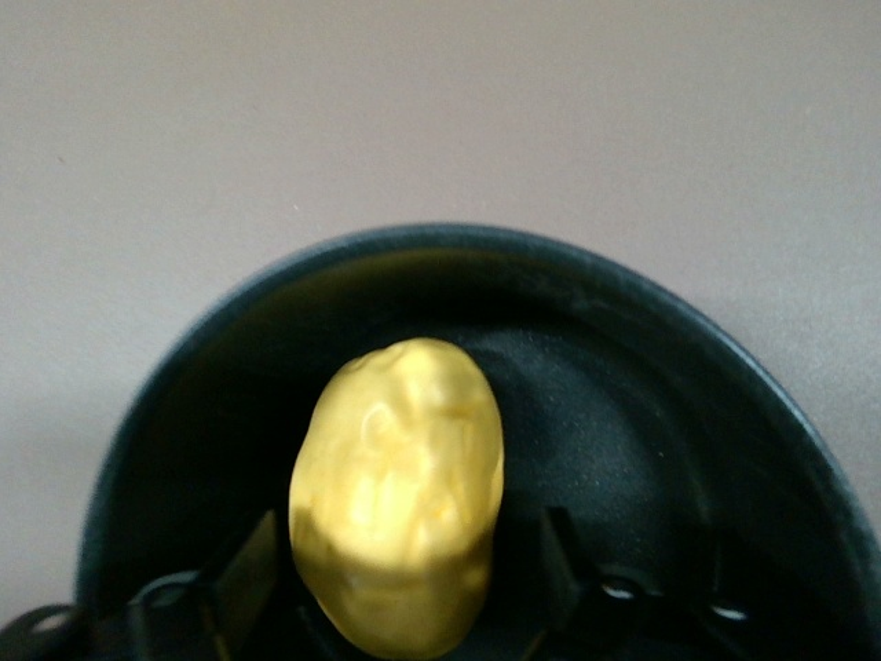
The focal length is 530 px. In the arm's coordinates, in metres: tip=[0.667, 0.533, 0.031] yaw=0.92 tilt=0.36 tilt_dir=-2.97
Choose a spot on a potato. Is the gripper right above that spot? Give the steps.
Potato: pixel (395, 482)
Spot straight below the gripper: (408, 526)
Offset right in the picture ≈ 0.002 m
Offset up in the picture ≈ 0.015 m
Picture right, in the arm's axes = (cos(yaw), sin(yaw)) = (cos(0.92), sin(0.92)) = (0.606, 0.796)
Picture up, in the arm's axes = (-sin(yaw), cos(yaw)) = (-0.796, 0.606)
Move = offset right · picture right + offset up · picture up = 0.002 · (0.606, 0.796) + 0.015 · (-0.796, 0.606) = (-0.011, 0.011) m
Target = tip + move = (0.667, 0.533) + (-0.011, 0.011) = (0.656, 0.544) m
Length of the move = √((-0.011)² + 0.011²) = 0.016 m
Lined up (within 0.02 m)? 0.016 < 0.02, so yes
